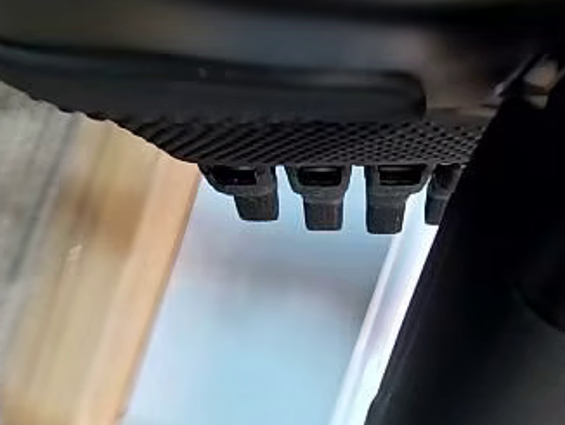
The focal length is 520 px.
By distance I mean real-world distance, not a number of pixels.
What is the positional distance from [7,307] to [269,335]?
1.147 feet

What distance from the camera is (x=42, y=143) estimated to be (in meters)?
0.628

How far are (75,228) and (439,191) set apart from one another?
1.714 feet

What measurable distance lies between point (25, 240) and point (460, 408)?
0.642 m

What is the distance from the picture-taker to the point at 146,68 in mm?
62

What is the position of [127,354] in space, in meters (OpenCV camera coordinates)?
(-0.155, 0.147, 0.557)

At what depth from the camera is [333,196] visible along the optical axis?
0.561 feet

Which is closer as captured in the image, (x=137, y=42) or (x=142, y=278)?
(x=137, y=42)

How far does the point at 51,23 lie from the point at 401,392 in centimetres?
6.1

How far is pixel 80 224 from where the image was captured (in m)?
0.596

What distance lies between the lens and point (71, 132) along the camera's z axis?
25.25 inches

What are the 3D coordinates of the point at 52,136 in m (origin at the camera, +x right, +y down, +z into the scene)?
(-0.245, -0.080, 0.634)

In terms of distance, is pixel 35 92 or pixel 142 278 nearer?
pixel 35 92

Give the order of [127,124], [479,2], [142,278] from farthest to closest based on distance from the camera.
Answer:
1. [142,278]
2. [127,124]
3. [479,2]

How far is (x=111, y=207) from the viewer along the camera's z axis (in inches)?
22.56

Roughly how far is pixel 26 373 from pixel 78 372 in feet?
0.297

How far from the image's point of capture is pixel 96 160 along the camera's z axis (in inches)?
23.87

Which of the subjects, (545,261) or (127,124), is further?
(127,124)

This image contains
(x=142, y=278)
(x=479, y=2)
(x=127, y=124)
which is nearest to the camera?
(x=479, y=2)

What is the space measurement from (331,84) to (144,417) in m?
0.519

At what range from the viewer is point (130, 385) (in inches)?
21.44

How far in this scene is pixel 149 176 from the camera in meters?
0.556

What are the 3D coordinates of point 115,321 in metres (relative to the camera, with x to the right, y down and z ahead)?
(-0.163, 0.111, 0.548)
